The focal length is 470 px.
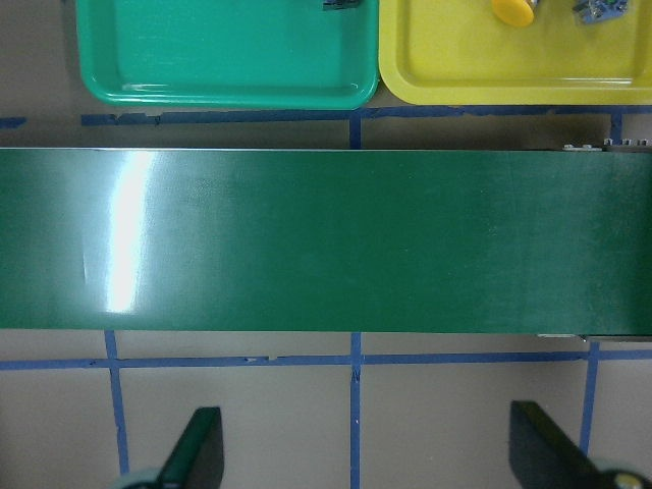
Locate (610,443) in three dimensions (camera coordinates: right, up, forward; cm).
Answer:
(29.4, -21.3, 49.3)

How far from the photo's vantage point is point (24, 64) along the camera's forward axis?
42.1 centimetres

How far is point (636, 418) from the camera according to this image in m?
0.487

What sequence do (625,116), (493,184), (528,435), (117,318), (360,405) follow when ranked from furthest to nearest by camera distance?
(360,405), (625,116), (117,318), (493,184), (528,435)

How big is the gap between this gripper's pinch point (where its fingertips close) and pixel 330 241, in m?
0.227

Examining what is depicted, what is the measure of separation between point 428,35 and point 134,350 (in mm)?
411

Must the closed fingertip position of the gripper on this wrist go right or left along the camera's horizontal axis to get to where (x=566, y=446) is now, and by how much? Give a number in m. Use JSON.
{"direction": "right", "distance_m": 0.048}

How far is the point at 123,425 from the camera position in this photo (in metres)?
0.493

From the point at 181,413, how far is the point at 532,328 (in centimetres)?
35.4

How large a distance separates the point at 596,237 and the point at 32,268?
0.458 meters

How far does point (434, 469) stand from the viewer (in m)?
0.500

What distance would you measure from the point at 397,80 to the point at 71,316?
0.335 m

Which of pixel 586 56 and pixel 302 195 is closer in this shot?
pixel 302 195

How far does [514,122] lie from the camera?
42.7 cm

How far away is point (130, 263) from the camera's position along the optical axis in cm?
38.4

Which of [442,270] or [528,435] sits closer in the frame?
[528,435]

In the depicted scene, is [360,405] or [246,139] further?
[360,405]

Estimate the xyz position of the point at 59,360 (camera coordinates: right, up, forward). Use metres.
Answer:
(-0.277, -0.121, 0.478)

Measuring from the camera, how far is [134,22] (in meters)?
0.410

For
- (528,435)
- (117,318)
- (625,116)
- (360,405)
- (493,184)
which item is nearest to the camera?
(528,435)

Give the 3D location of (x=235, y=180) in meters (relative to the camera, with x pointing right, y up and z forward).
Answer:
(-0.076, 0.048, 0.371)

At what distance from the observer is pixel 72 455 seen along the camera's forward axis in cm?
50.2

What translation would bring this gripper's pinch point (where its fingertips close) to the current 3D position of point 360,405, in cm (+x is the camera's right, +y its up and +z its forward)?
(1.8, -11.0, 32.6)

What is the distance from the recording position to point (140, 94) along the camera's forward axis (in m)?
0.401

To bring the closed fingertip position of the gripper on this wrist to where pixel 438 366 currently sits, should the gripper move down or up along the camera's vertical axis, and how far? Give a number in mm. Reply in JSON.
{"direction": "down", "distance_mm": 66}

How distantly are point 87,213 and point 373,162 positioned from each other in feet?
0.761

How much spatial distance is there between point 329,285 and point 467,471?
27.9 cm
